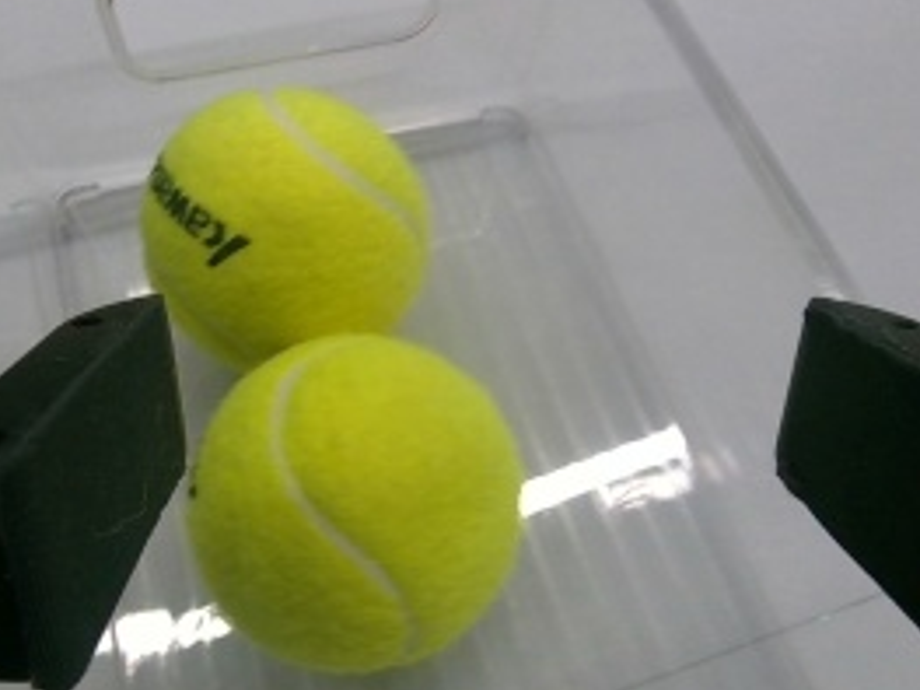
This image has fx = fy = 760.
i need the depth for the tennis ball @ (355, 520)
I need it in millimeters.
131 millimeters.
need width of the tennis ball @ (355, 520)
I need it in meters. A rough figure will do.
0.06 meters.
